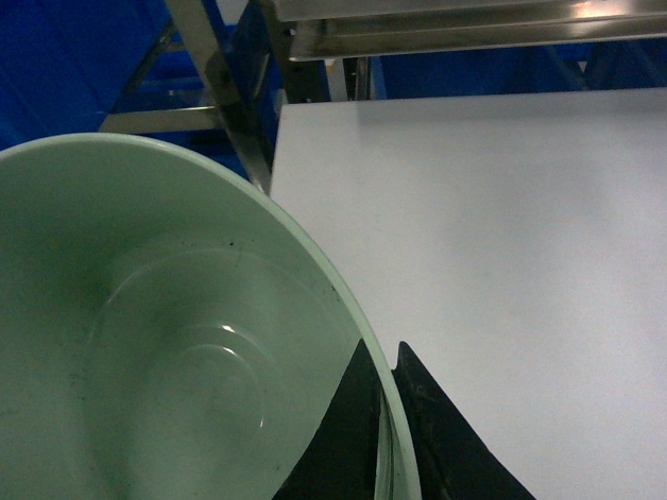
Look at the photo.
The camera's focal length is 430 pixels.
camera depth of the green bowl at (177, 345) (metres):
0.12
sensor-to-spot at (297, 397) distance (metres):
0.11
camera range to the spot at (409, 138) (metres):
0.39
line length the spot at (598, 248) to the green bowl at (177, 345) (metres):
0.32
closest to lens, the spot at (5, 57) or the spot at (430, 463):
spot at (430, 463)
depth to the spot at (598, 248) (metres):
0.32
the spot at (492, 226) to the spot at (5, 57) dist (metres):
0.47
